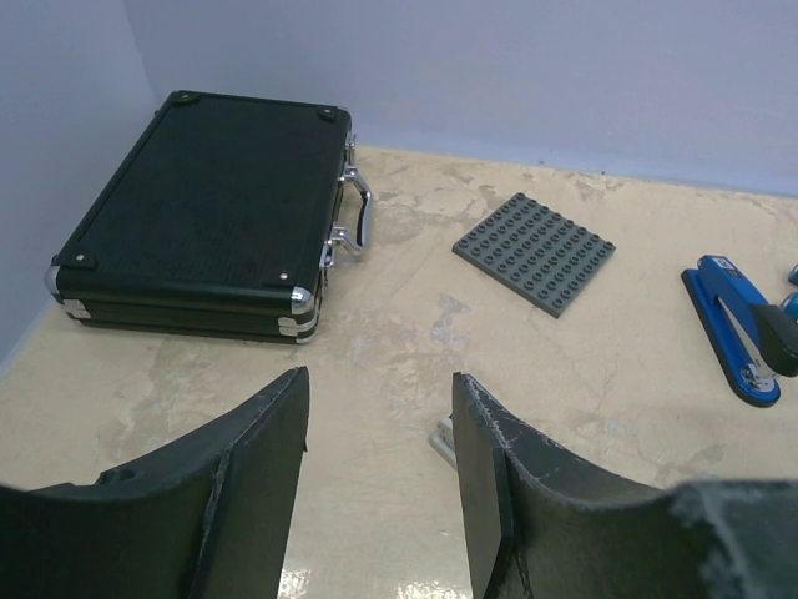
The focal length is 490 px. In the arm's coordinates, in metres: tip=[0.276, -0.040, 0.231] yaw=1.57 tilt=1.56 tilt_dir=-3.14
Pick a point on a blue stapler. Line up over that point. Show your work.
Blue stapler: pixel (752, 333)
Spot straight below the gripper: (369, 563)
Error right in the picture ≈ 0.318 m
Error up in the picture ≈ 0.170 m
Picture right, in the arm's axes = (cos(yaw), sin(yaw)) = (cos(1.57), sin(1.57)) = (0.001, 1.000)
Picture up, in the arm's axes = (-sin(yaw), cos(yaw)) = (-1.000, 0.001)
Move = error right × picture right + error up × picture up = 0.318 × (0.001, 1.000) + 0.170 × (-1.000, 0.001) = (-0.170, 0.318) m
Target = tip + move = (0.276, -0.040) + (-0.170, 0.318) = (0.106, 0.278) m
Distance to move = √((-0.170)² + 0.318²) = 0.361 m
Already lined up (within 0.02 m)? 0.361 ≥ 0.02, so no
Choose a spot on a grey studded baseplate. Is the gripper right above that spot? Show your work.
Grey studded baseplate: pixel (530, 248)
Spot straight below the gripper: (369, 563)
Error right in the picture ≈ 0.154 m
Error up in the picture ≈ 0.296 m
Picture right, in the arm's axes = (cos(yaw), sin(yaw)) = (cos(1.57), sin(1.57)) = (0.001, 1.000)
Picture up, in the arm's axes = (-sin(yaw), cos(yaw)) = (-1.000, 0.001)
Move = error right × picture right + error up × picture up = 0.154 × (0.001, 1.000) + 0.296 × (-1.000, 0.001) = (-0.296, 0.154) m
Target = tip + move = (0.276, -0.040) + (-0.296, 0.154) = (-0.020, 0.114) m
Distance to move = √((-0.296)² + 0.154²) = 0.334 m
Lined up (within 0.02 m)? 0.334 ≥ 0.02, so no
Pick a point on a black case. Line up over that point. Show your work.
Black case: pixel (208, 237)
Spot straight below the gripper: (369, 563)
Error right in the picture ≈ -0.144 m
Error up in the picture ≈ 0.227 m
Picture right, in the arm's axes = (cos(yaw), sin(yaw)) = (cos(1.57), sin(1.57)) = (0.001, 1.000)
Picture up, in the arm's axes = (-sin(yaw), cos(yaw)) = (-1.000, 0.001)
Move = error right × picture right + error up × picture up = -0.144 × (0.001, 1.000) + 0.227 × (-1.000, 0.001) = (-0.227, -0.144) m
Target = tip + move = (0.276, -0.040) + (-0.227, -0.144) = (0.049, -0.184) m
Distance to move = √((-0.227)² + (-0.144)²) = 0.269 m
Already lined up (within 0.02 m)? 0.269 ≥ 0.02, so no
